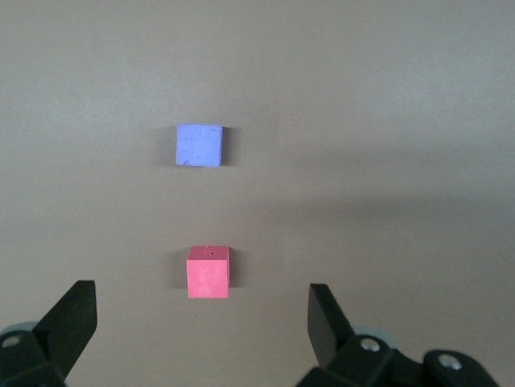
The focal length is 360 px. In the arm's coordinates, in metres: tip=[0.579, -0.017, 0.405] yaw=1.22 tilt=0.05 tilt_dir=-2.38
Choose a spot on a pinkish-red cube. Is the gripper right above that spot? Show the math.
Pinkish-red cube: pixel (208, 272)
Going straight down, the gripper lands at: (231, 189)
Gap right in the picture ≈ -0.035 m
Gap up in the picture ≈ -0.115 m
Picture right, in the arm's axes = (cos(yaw), sin(yaw)) = (cos(1.22), sin(1.22)) = (0.344, 0.939)
Picture up, in the arm's axes = (-sin(yaw), cos(yaw)) = (-0.939, 0.344)
Move = gap right · picture right + gap up · picture up = -0.035 · (0.344, 0.939) + (-0.115) · (-0.939, 0.344) = (0.096, -0.072) m
Target = tip + move = (0.579, -0.017) + (0.096, -0.072) = (0.675, -0.089) m
Distance to move = √(0.096² + (-0.072)²) = 0.120 m
Lined up (within 0.02 m)? 0.120 ≥ 0.02, so no
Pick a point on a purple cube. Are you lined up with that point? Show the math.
Purple cube: pixel (199, 145)
Going straight down, the gripper lands at: (231, 189)
Gap right in the picture ≈ -0.041 m
Gap up in the picture ≈ 0.072 m
Picture right, in the arm's axes = (cos(yaw), sin(yaw)) = (cos(1.22), sin(1.22)) = (0.344, 0.939)
Picture up, in the arm's axes = (-sin(yaw), cos(yaw)) = (-0.939, 0.344)
Move = gap right · picture right + gap up · picture up = -0.041 · (0.344, 0.939) + 0.072 · (-0.939, 0.344) = (-0.082, -0.014) m
Target = tip + move = (0.579, -0.017) + (-0.082, -0.014) = (0.497, -0.031) m
Distance to move = √((-0.082)² + (-0.014)²) = 0.083 m
Lined up (within 0.02 m)? 0.083 ≥ 0.02, so no
